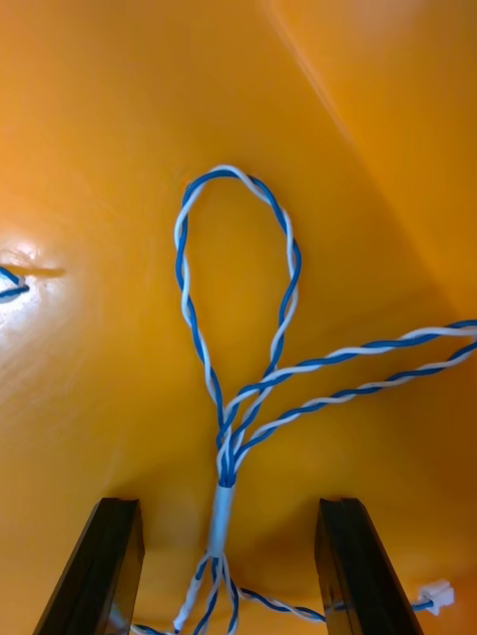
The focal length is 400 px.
The depth of the point at (149, 63) is 7.3 cm.
The camera is separated from the point at (203, 423) by 9.3 cm.
Seen from the camera, the point at (423, 592) lies at a depth of 10.9 cm.
In the real scene, the point at (423, 592) and the point at (131, 628) are separated by 8.2 cm, point to point.
